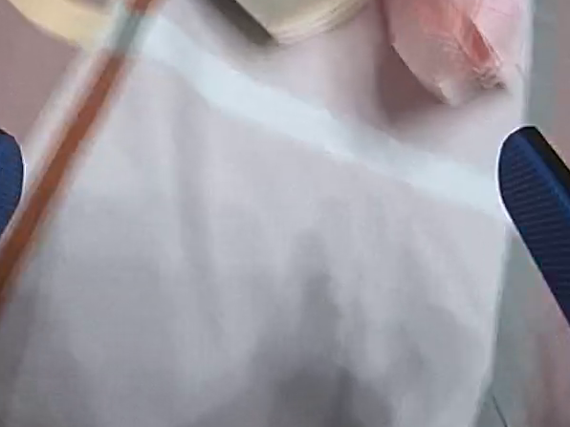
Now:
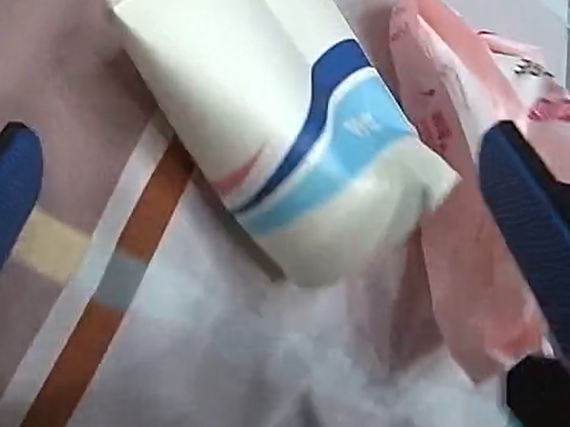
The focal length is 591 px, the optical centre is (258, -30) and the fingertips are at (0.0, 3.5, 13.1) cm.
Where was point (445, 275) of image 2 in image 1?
[406, 28]
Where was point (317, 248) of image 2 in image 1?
out of view
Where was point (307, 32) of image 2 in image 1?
out of view
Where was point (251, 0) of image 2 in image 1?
out of view
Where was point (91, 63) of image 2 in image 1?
out of view
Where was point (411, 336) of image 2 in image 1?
[393, 96]
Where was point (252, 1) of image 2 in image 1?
out of view
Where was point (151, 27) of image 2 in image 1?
out of view
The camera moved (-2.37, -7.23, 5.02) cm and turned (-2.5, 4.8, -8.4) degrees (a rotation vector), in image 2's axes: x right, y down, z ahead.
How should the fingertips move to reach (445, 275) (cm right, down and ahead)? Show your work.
Same point in image 1: (406, 28)
Lens distortion: too large to triangulate
Depth by eye ~ 14.4 cm
Right of the camera ~ 5.3 cm
Down from the camera ~ 8.6 cm
From the fingertips = (right, down, depth) - fingertips = (5.3, 8.6, 14.4) - (0.0, 3.5, 13.1) = (5.3, 5.1, 1.3) cm
Between the fingers? no
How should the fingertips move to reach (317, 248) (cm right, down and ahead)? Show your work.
Same point in image 1: out of view, so can't triangulate
Depth by eye ~ 12.6 cm
Right of the camera ~ 1.4 cm
Down from the camera ~ 6.5 cm
From the fingertips = (right, down, depth) - fingertips = (1.4, 6.5, 12.6) - (0.0, 3.5, 13.1) = (1.4, 3.0, -0.5) cm
Between the fingers? no
